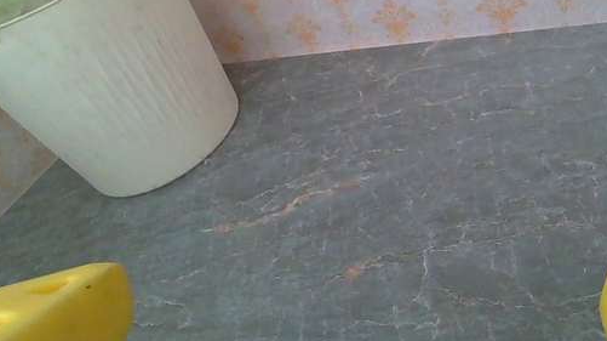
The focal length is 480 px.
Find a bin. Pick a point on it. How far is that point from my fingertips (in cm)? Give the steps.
Where the fingertips would meet: at (366, 284), depth ≈ 9.3 cm
Bin: at (108, 70), depth ≈ 47.8 cm
Forward = object depth - fingertip depth = 47.8 - 9.3 = 38.5 cm
Right of the fingertips ≈ -26.1 cm
Down from the fingertips ≈ -7.1 cm
Straight-line distance = √(forward² + right² + down²) = √(38.5² + (-26.1)² + (-7.1)²) = 47.1 cm
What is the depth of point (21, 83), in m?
0.46
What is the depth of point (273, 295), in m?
0.41
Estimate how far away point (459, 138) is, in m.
0.48
